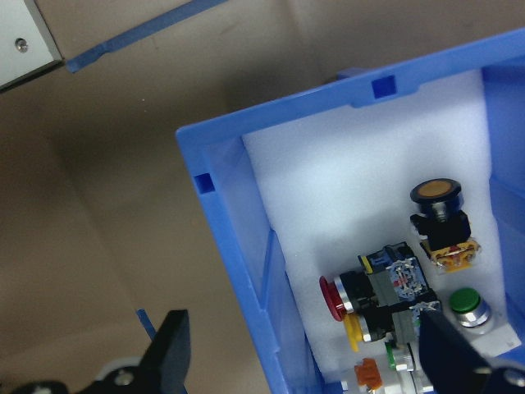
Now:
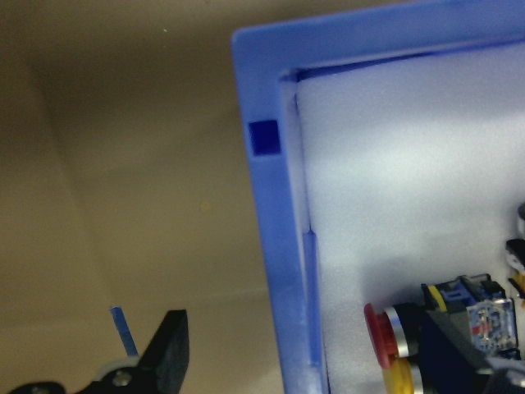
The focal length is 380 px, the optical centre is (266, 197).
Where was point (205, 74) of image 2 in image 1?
[178, 126]
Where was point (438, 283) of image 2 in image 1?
[370, 254]
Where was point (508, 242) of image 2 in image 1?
[410, 217]
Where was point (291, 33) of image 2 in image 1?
[207, 127]
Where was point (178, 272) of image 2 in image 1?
[182, 275]
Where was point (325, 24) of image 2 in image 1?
[223, 121]
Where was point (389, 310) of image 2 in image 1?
[336, 279]
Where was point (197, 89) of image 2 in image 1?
[174, 138]
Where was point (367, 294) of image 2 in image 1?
[321, 269]
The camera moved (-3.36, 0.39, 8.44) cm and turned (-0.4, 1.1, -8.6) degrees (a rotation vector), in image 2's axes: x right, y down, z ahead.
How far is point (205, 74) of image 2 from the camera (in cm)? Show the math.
Match in image 1: (178, 126)
Lens distortion: small
With the camera's turn undone = (178, 126) rotated by (0.4, -1.1, 8.6) degrees = (182, 110)
Shift in y = 110 - 74 = 36 px
Pixels from centre = 110 - 197 = -87 px
Depth = (focal length × move down - pixels from centre × move ahead) / shift = (380 × 0.39 - (-87) × 8.44) / 36 = (148.2 - (-734.28)) / 36 = 882.48 / 36 = 24.5 cm
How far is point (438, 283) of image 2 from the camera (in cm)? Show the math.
Match in image 1: (370, 254)
Lens distortion: small
With the camera's turn undone = (370, 254) rotated by (0.4, -1.1, 8.6) degrees = (353, 265)
Shift in x = 353 - 438 = -85 px
Pixels from centre = 353 - 266 = 87 px
Depth = (focal length × move right - pixels from centre × move ahead) / shift = (380 × (-3.36) - 87 × 8.44) / (-85) = (-1276.8 - 734.28) / (-85) = -2011.08 / (-85) = 23.7 cm
